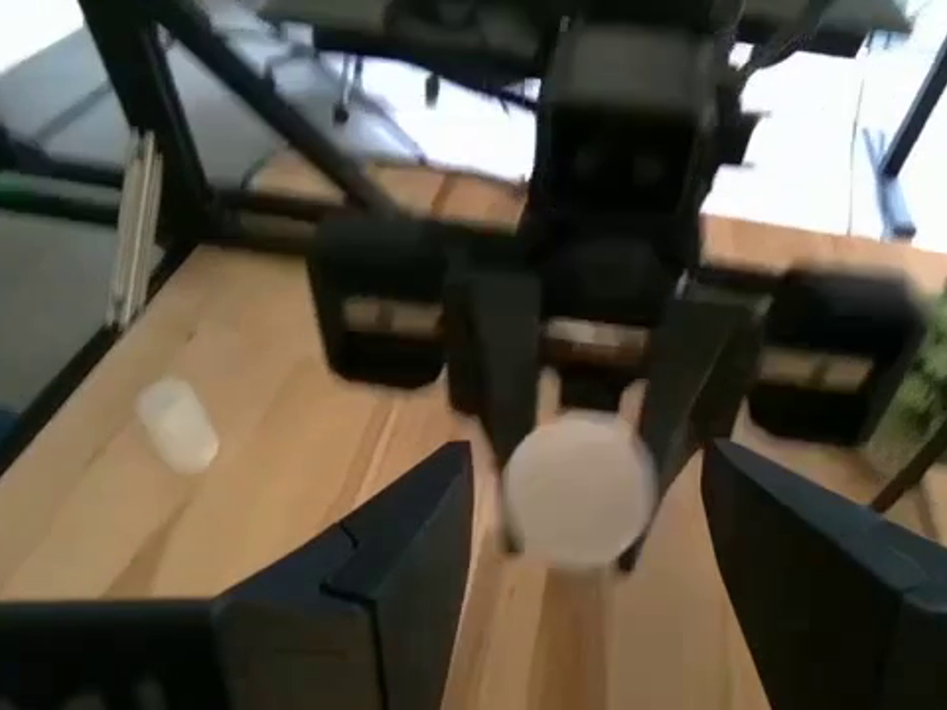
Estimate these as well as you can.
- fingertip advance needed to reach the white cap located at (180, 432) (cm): 25
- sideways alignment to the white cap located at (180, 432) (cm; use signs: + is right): -23
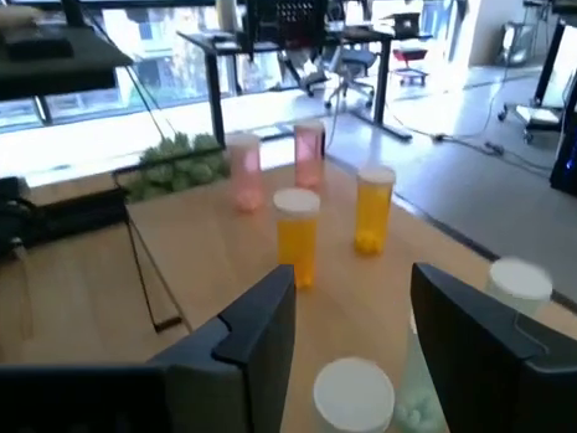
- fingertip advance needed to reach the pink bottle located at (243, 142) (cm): 20
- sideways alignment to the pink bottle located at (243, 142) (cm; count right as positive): -7
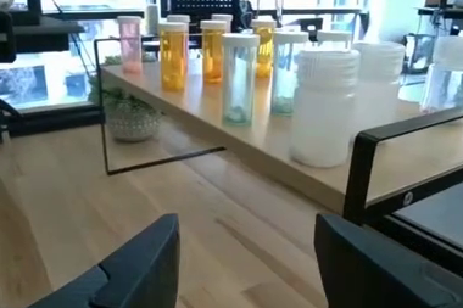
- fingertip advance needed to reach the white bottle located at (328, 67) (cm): 11
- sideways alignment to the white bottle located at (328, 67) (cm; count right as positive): 5
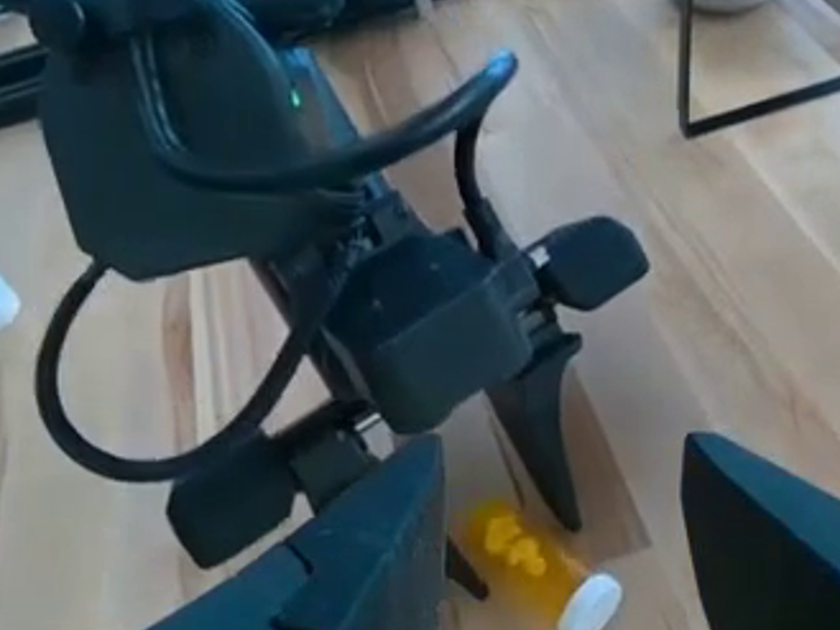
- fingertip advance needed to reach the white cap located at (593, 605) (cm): 15
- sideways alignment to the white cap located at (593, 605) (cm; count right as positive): 2
